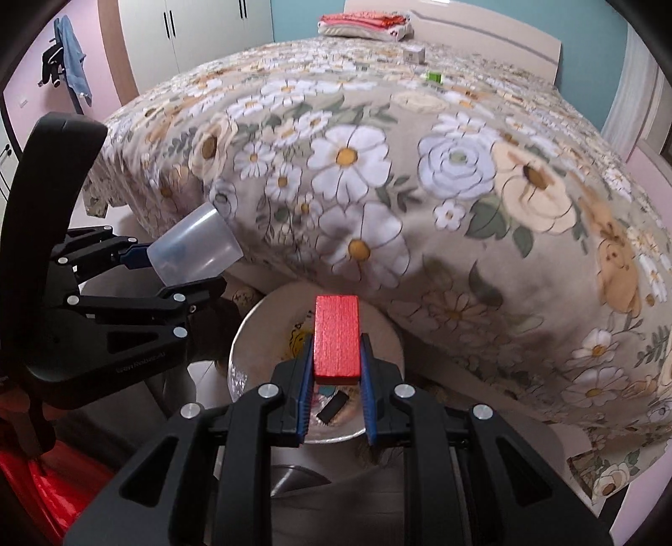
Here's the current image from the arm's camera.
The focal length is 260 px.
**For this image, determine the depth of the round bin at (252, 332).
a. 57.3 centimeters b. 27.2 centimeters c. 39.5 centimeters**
c.

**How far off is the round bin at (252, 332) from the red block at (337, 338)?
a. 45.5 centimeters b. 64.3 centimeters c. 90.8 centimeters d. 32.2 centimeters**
d.

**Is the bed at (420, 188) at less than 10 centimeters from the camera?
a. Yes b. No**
b.

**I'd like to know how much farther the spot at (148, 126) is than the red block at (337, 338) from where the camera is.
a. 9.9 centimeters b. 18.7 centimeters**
b.

